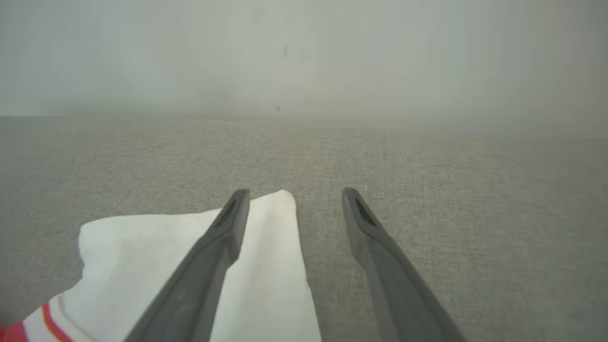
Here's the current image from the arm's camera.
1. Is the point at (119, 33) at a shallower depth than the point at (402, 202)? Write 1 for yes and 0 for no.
0
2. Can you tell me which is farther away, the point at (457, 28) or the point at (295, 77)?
the point at (295, 77)
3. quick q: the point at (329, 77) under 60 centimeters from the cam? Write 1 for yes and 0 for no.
1
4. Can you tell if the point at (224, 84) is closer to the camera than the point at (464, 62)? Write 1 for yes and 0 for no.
0
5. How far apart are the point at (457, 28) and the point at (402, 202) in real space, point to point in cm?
20.5 centimeters
